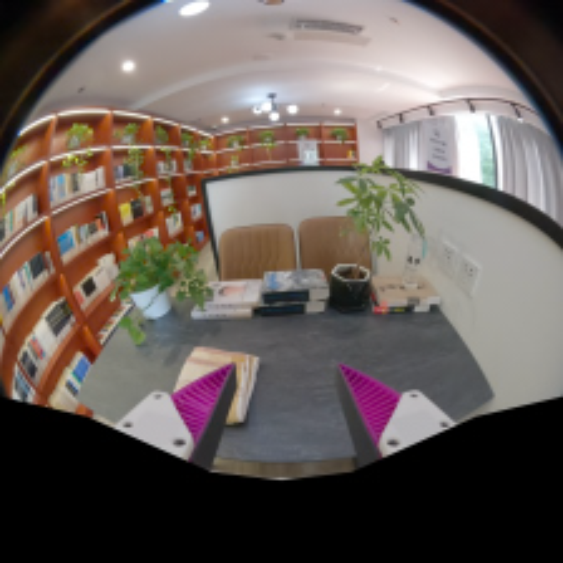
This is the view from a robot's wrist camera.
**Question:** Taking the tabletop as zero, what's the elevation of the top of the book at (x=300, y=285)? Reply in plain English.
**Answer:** The top of the book at (x=300, y=285) is 8.6 centimeters above the tabletop.

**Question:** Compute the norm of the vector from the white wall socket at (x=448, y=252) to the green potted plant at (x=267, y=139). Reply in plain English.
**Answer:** The vector from the white wall socket at (x=448, y=252) to the green potted plant at (x=267, y=139) has a length of 469.5 centimeters.

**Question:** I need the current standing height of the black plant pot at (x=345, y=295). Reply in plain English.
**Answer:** The black plant pot at (x=345, y=295) rises 11.4 centimeters from the tabletop.

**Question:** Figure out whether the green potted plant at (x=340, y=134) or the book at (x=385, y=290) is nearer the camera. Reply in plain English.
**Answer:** Measured from the camera, the closer of the book at (x=385, y=290) and the green potted plant at (x=340, y=134) is the book.

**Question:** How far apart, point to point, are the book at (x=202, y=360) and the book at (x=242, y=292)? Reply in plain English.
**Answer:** In the real scene, the book at (x=202, y=360) and the book at (x=242, y=292) are separated by 30.2 centimeters, point to point.

